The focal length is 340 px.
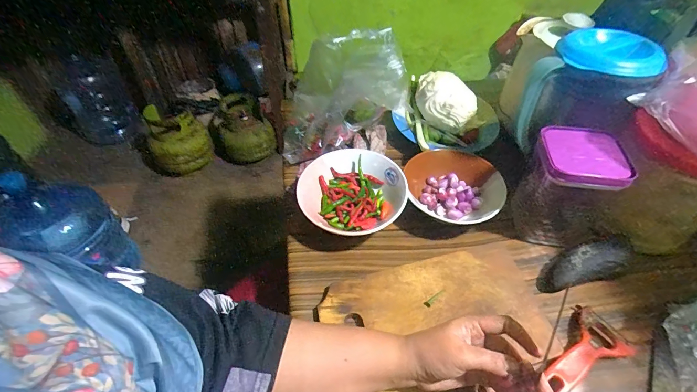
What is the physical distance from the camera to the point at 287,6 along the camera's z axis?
1.462m

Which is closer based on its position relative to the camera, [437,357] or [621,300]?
[437,357]

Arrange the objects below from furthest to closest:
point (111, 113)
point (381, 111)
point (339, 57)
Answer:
point (111, 113) → point (381, 111) → point (339, 57)

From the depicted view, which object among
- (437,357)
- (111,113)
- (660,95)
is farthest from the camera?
(111,113)

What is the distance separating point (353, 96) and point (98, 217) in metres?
0.908

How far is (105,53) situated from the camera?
171.7cm

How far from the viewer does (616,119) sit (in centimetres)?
44.2

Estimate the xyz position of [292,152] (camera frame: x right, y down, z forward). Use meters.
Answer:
(-0.099, -0.078, 0.608)

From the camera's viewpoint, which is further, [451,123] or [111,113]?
[111,113]

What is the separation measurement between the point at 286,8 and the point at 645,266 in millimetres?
1559

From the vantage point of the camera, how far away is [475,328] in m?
0.347

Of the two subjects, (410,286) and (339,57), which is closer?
(410,286)

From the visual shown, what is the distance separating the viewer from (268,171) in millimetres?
1700

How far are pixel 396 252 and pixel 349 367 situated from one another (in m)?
0.200

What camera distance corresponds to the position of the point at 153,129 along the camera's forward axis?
57.21 inches

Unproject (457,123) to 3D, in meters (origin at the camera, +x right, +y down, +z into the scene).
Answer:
(0.198, -0.132, 0.611)

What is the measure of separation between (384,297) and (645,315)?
33.4cm

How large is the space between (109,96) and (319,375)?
1.761 metres

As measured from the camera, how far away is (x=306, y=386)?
342 mm

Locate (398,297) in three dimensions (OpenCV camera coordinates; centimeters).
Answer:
(6.6, 13.4, 44.7)

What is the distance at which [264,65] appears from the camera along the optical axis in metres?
1.735

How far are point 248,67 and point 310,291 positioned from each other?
1.565 meters

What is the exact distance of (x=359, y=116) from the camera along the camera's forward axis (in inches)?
25.18
